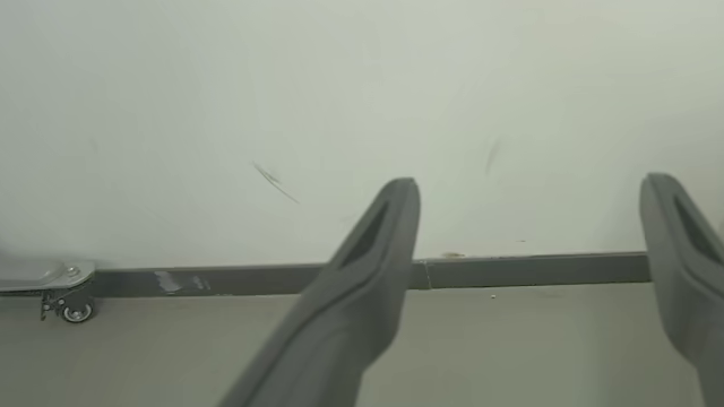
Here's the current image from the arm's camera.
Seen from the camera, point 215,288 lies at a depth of 858 mm.
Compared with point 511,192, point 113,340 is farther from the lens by 205 mm.
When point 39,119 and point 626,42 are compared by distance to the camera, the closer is point 626,42.
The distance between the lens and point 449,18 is 541 mm.
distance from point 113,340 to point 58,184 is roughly 214 mm
